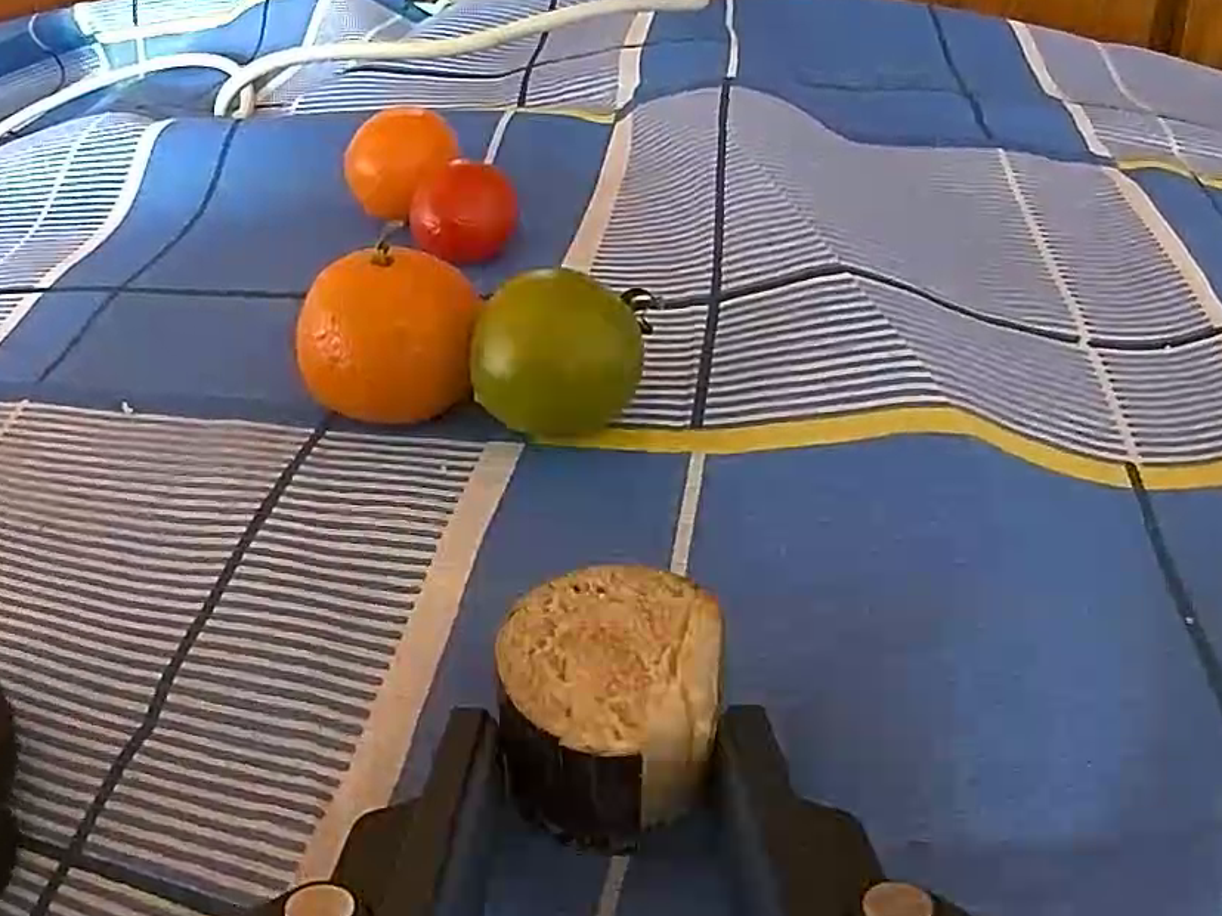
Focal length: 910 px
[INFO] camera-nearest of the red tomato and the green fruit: green fruit
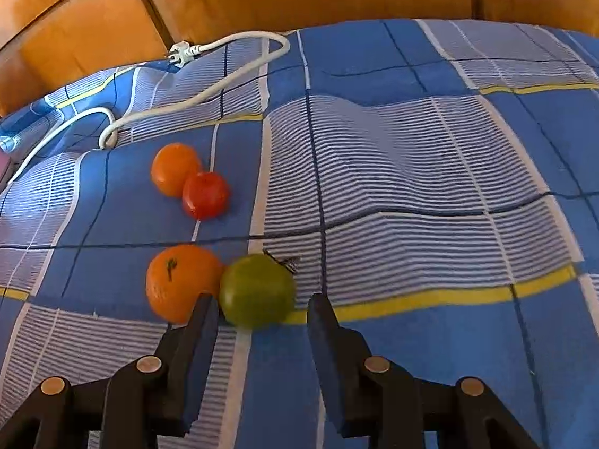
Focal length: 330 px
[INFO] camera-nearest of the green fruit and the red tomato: green fruit
